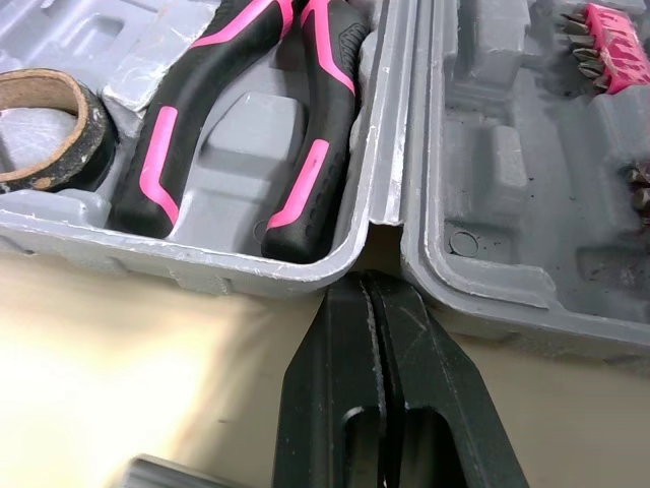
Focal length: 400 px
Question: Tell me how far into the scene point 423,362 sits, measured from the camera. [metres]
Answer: About 0.062 m

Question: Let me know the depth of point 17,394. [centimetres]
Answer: About 8.3 cm

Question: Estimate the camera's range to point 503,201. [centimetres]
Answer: About 10.3 cm

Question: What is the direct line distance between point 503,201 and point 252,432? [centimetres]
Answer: About 8.1 cm

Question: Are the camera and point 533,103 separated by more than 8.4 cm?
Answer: Yes

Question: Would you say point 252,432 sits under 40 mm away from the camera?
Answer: No

